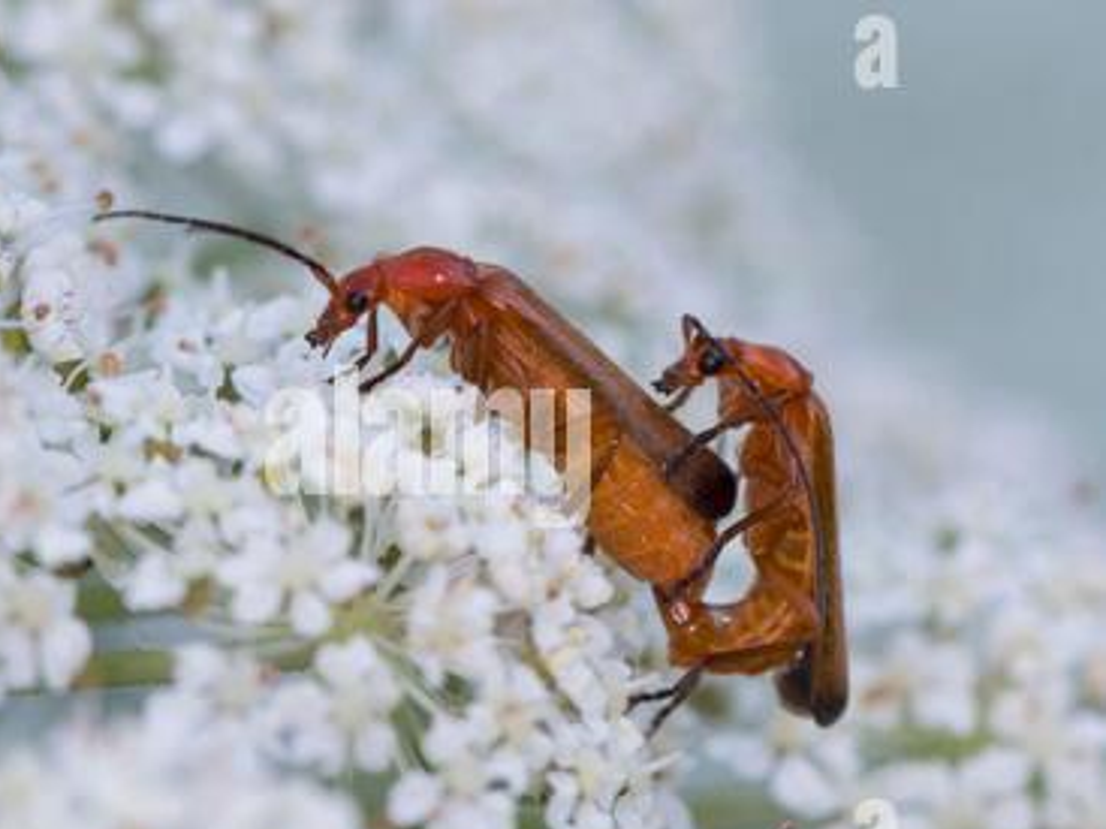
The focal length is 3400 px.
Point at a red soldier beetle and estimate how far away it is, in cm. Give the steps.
Location: (525, 357)
Endpoints: (109, 212), (724, 513)
Span in pixels = √((724 − 109)² + (513 − 212)²) = 685 px
Physical span ≈ 1.2 cm
Depth = focal length × physical span ÷ span in pixels = 3400 × 1.2 ÷ 685 = 6.0 cm
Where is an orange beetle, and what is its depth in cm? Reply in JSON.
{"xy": [766, 529], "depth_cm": 6.4}
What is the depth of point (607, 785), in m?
0.057
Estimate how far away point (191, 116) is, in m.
0.076
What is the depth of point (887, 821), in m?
0.068
